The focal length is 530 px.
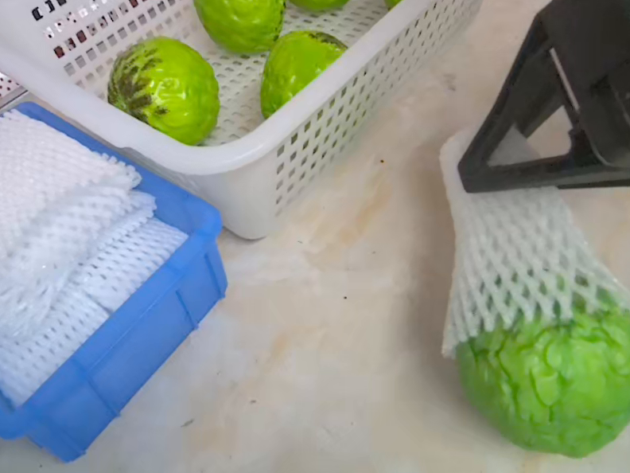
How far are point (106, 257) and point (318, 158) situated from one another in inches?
5.16

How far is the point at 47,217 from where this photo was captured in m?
0.21

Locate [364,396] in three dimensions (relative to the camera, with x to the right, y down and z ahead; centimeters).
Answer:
(2.3, 7.2, 26.7)

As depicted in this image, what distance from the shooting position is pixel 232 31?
40.4 centimetres

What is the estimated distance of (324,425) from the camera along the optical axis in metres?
0.26

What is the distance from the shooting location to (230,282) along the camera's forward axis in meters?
0.32

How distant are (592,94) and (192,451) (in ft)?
0.72

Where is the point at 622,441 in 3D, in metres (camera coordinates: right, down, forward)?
(0.131, 0.082, 0.244)

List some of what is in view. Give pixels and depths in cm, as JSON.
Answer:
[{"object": "custard apple", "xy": [557, 382], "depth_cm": 21.0}]

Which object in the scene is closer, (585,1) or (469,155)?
(585,1)

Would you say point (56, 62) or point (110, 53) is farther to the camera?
point (110, 53)

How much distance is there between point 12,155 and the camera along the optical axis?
24.6cm

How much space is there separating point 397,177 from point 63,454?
0.785 feet

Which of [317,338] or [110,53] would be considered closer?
[317,338]

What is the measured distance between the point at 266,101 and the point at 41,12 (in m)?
0.18

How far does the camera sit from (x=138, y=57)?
32.6cm

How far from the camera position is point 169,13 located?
0.43 metres

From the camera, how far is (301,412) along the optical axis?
10.45 inches
